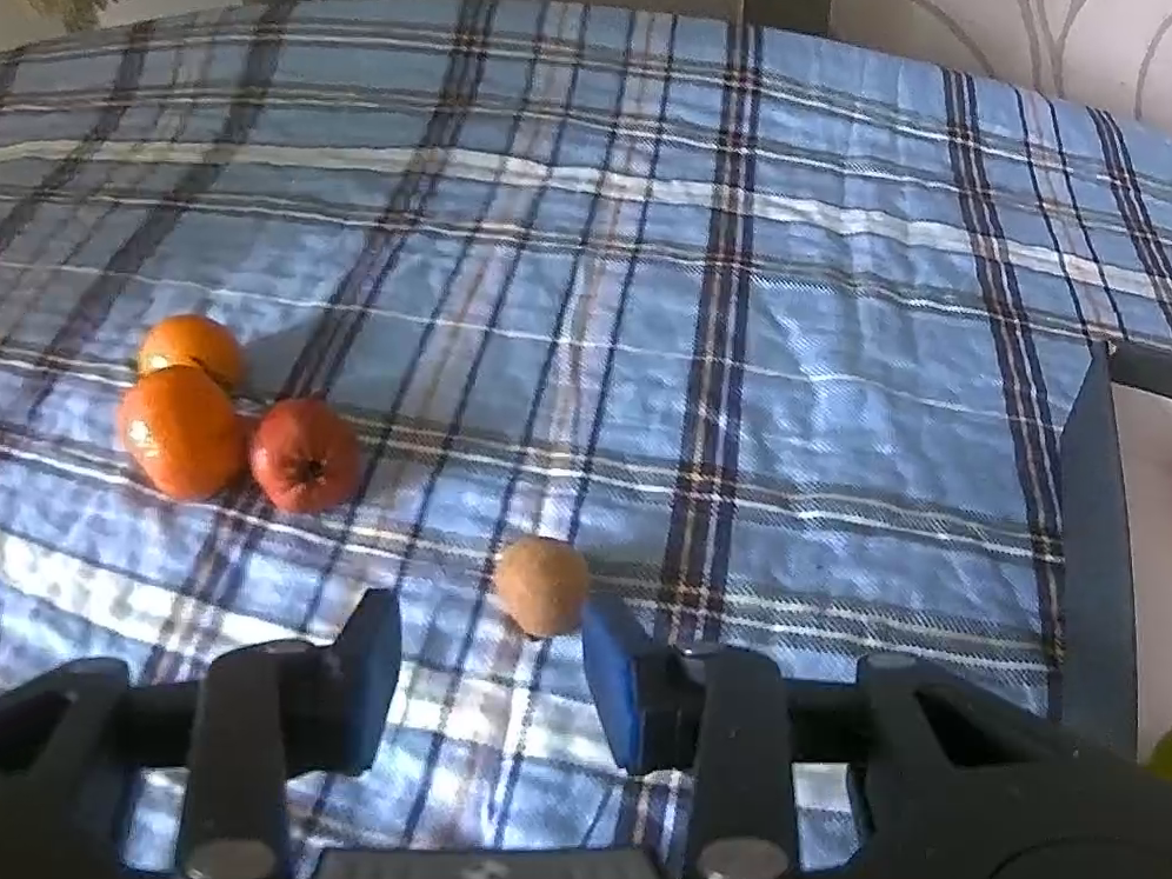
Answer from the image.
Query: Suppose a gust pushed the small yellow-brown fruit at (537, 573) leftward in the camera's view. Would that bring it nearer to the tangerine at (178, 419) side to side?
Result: Yes.
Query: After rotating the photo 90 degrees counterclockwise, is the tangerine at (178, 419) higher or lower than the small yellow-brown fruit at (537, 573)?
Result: Lower.
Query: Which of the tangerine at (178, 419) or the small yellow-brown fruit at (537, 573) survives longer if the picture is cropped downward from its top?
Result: The small yellow-brown fruit.
